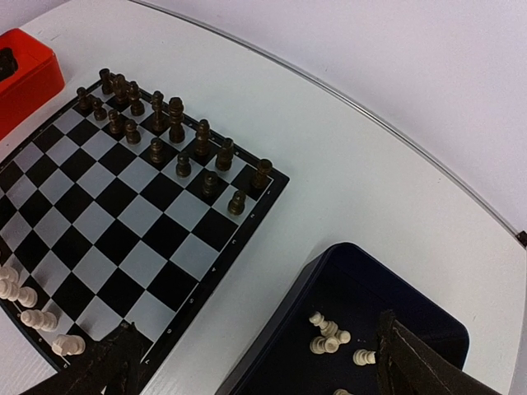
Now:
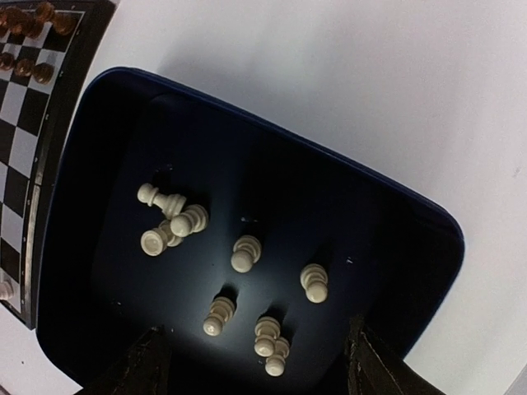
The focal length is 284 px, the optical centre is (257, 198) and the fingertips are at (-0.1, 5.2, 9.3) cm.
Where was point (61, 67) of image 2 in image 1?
[252, 210]
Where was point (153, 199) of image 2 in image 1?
[320, 322]
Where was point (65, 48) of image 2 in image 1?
[257, 198]
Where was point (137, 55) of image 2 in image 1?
[304, 226]
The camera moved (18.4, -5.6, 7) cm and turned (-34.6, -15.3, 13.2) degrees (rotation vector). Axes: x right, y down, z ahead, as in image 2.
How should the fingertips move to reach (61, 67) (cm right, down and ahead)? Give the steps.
Match in image 1: (252, 210)
Lens distortion: too large to triangulate
Estimated depth ≈ 15.1 cm
Right of the camera ≈ -13.8 cm
Down from the camera ≈ -9.2 cm
From the fingertips = (right, down, depth) - fingertips = (-13.8, -9.2, 15.1) - (-0.1, 5.2, 9.3) = (-13.7, -14.4, 5.8) cm
Between the fingers? no
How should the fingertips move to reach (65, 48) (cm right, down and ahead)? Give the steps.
Match in image 1: (257, 198)
Lens distortion: too large to triangulate
Estimated depth ≈ 14.9 cm
Right of the camera ≈ -13.6 cm
Down from the camera ≈ -10.6 cm
From the fingertips = (right, down, depth) - fingertips = (-13.6, -10.6, 14.9) - (-0.1, 5.2, 9.3) = (-13.5, -15.8, 5.6) cm
Between the fingers? no
